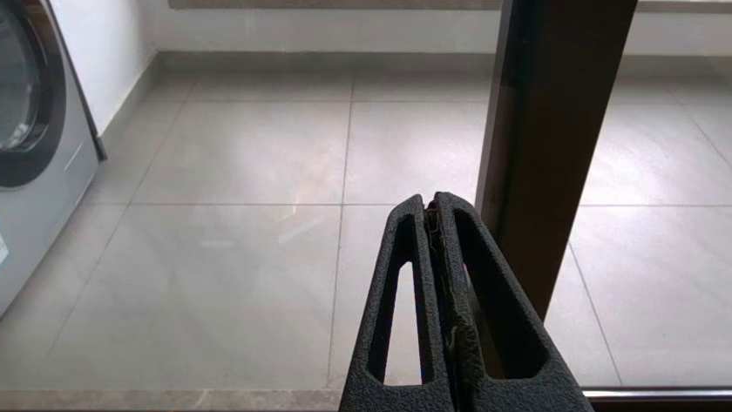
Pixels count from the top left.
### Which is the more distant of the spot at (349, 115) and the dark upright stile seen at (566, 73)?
the spot at (349, 115)

